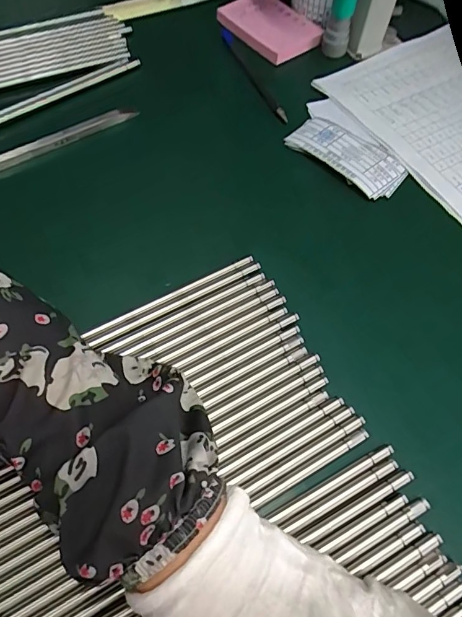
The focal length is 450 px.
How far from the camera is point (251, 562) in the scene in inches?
7.49

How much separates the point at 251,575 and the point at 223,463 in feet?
0.244

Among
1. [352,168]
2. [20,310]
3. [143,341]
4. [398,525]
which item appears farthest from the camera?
[352,168]

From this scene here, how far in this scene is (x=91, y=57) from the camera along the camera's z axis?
0.454 metres

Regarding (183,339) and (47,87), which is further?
(47,87)

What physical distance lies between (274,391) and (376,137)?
0.262 metres

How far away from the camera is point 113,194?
434 mm

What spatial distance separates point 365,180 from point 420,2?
0.907 ft

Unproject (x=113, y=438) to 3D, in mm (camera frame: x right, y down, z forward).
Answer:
(-50, 56, 184)

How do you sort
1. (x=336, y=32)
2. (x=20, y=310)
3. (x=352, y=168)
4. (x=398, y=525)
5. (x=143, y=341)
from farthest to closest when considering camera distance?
(x=336, y=32) > (x=352, y=168) > (x=143, y=341) > (x=398, y=525) > (x=20, y=310)

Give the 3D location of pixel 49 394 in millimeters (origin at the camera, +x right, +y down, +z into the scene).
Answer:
(-78, 37, 187)

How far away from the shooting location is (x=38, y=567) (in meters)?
0.221

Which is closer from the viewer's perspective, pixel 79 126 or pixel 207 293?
pixel 207 293

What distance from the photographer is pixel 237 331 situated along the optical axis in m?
0.303

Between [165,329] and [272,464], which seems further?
[165,329]

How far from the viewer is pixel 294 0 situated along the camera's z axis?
1.610ft

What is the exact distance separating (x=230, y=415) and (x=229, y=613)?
112 millimetres

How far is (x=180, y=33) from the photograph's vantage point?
0.490 metres

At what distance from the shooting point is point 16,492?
0.239 m

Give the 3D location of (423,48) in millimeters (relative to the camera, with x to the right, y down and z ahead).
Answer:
(195, -263, 483)

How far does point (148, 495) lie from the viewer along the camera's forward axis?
174 mm

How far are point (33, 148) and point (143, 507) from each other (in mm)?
329

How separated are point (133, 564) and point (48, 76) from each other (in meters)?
0.437
